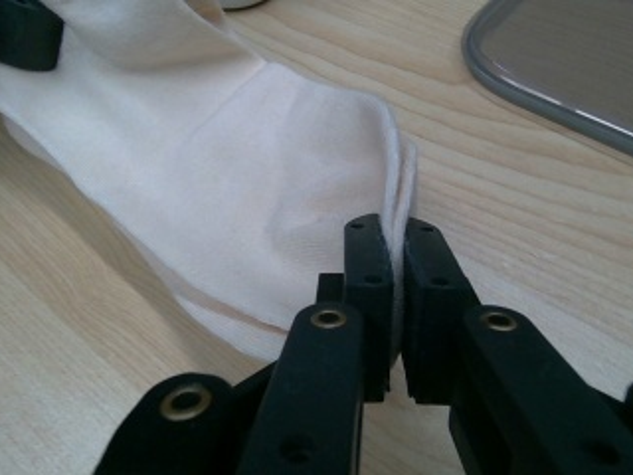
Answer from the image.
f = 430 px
Query: What depth would a depth sensor at the camera report for point (254, 194) in cm? Number only.
Result: 13.5
Query: Point (129, 68) from point (461, 143), distance in cm? Number only.
Result: 12.5
Query: 10 cm — is point (123, 64) closer than that to the camera? (yes/no)
Result: No.
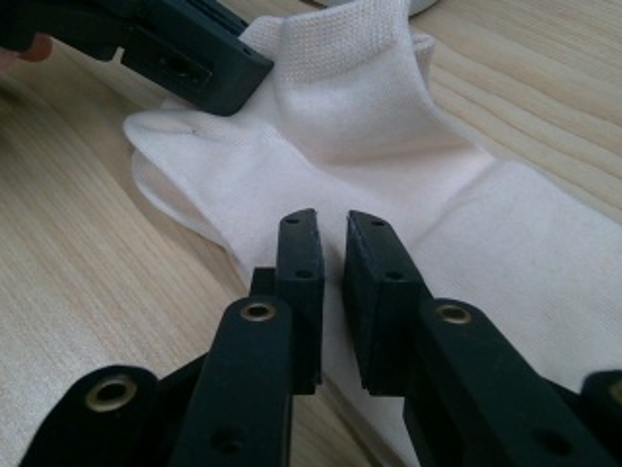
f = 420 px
Query: What depth would a depth sensor at the camera report for point (170, 137) in cm? Number only.
Result: 12.3
Query: Point (393, 360) from point (170, 137), distance in cm? Number only.
Result: 9.0
Query: 8 cm — is point (207, 209) closer than that to the camera? (yes/no)
Result: No.
